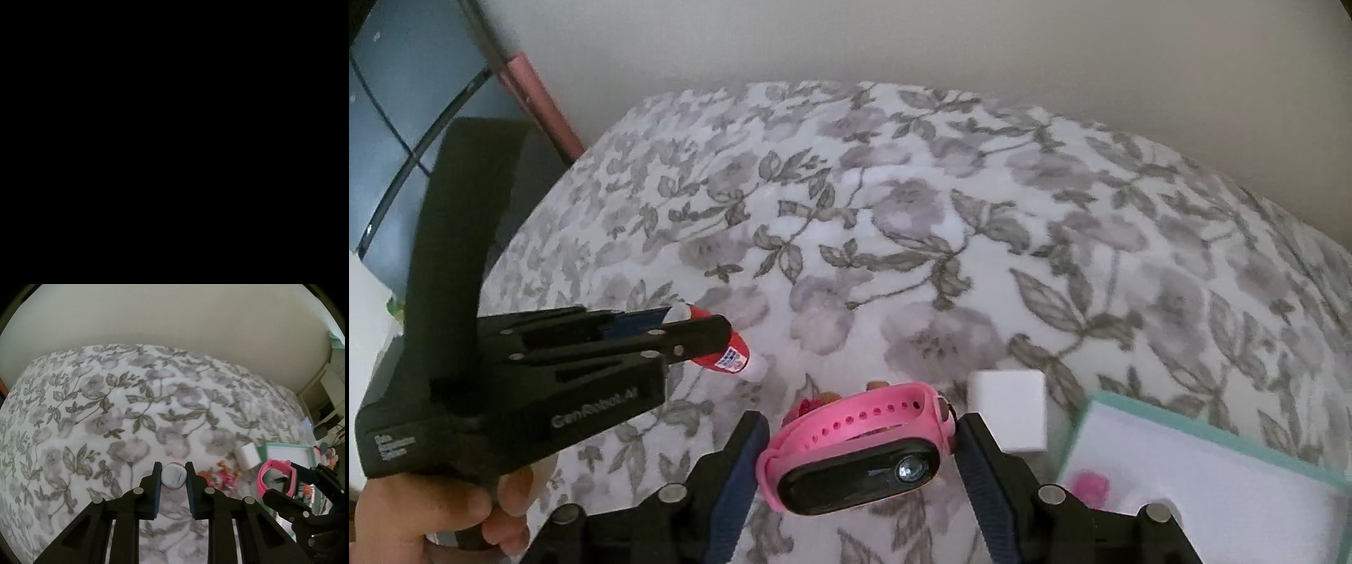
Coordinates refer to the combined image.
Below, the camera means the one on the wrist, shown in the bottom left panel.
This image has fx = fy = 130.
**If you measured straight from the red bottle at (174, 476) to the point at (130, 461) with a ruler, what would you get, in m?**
0.113 m

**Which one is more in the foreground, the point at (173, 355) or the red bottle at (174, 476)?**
the red bottle at (174, 476)

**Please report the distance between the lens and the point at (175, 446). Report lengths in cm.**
21.9 cm

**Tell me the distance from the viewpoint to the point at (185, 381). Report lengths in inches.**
11.4 in

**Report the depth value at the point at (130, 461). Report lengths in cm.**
19.7 cm

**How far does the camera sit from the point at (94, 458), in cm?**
18.7 cm

